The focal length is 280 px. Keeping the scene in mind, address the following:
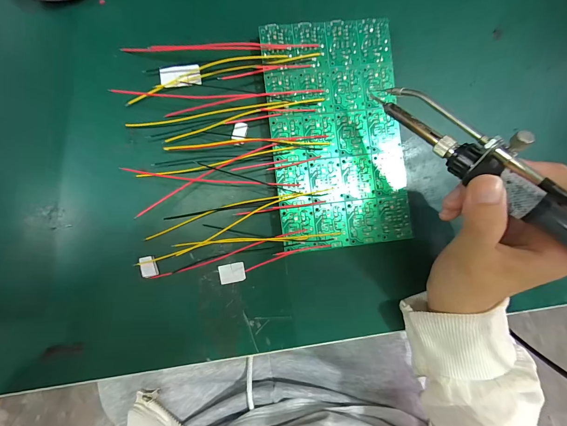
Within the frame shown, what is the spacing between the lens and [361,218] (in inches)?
8.72

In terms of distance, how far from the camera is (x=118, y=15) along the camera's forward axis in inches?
8.81

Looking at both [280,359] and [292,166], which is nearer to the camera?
[292,166]

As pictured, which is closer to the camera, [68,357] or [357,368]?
[68,357]

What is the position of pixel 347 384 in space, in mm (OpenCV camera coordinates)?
(76, 202, 333)

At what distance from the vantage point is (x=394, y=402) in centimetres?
32.6

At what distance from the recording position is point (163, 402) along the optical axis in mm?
315

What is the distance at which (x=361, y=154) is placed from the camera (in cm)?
22.2

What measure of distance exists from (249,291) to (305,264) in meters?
0.050

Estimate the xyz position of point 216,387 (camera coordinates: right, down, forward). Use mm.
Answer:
(-81, 210, 340)

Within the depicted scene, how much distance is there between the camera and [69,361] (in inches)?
8.43

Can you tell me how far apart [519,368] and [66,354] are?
33.4 cm

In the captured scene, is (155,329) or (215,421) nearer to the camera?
(155,329)

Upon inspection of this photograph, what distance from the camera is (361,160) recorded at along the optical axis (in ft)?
0.729

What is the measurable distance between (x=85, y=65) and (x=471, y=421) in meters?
0.394

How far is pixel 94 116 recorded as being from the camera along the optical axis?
21.5cm

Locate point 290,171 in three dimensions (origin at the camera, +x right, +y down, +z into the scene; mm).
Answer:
(5, -32, 217)

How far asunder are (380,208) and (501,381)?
143mm

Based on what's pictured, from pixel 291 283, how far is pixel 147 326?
0.396 feet

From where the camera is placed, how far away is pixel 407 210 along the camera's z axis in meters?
0.225

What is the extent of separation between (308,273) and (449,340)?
11.2cm
